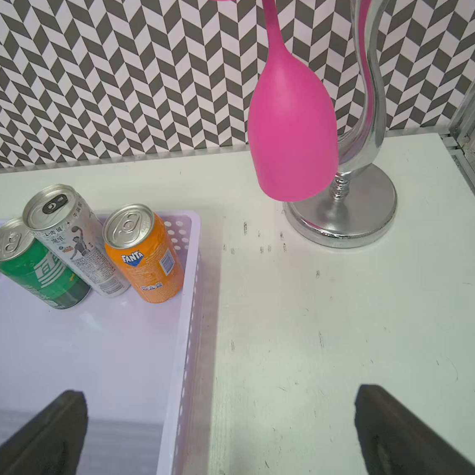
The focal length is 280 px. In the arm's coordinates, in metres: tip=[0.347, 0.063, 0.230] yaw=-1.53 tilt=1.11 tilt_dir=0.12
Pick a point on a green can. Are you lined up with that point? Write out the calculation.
Green can: at (25, 261)
Where the gripper would land if lowered vertically: (239, 439)
Gap right in the image ≈ -0.209 m
Gap up in the image ≈ 0.138 m
Image right, in the arm's axes = (cos(yaw), sin(yaw)) = (cos(-1.53), sin(-1.53)) = (0.041, -0.999)
Image up, in the arm's axes = (-sin(yaw), cos(yaw)) = (0.999, 0.041)
Move = gap right · image right + gap up · image up = -0.209 · (0.041, -0.999) + 0.138 · (0.999, 0.041) = (0.129, 0.214) m
Goal = tip + move = (0.347, 0.063) + (0.129, 0.214) = (0.476, 0.277) m
Length of the move = √(0.129² + 0.214²) = 0.250 m
Lined up (within 0.02 m)? 0.250 ≥ 0.02, so no
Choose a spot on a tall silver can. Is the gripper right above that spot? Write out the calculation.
Tall silver can: at (61, 219)
Where the gripper would land if lowered vertically: (239, 439)
Gap right in the image ≈ -0.150 m
Gap up in the image ≈ 0.152 m
Image right, in the arm's axes = (cos(yaw), sin(yaw)) = (cos(-1.53), sin(-1.53)) = (0.041, -0.999)
Image up, in the arm's axes = (-sin(yaw), cos(yaw)) = (0.999, 0.041)
Move = gap right · image right + gap up · image up = -0.150 · (0.041, -0.999) + 0.152 · (0.999, 0.041) = (0.146, 0.156) m
Goal = tip + move = (0.347, 0.063) + (0.146, 0.156) = (0.493, 0.219) m
Length of the move = √(0.146² + 0.156²) = 0.214 m
Lined up (within 0.02 m)? 0.214 ≥ 0.02, so no
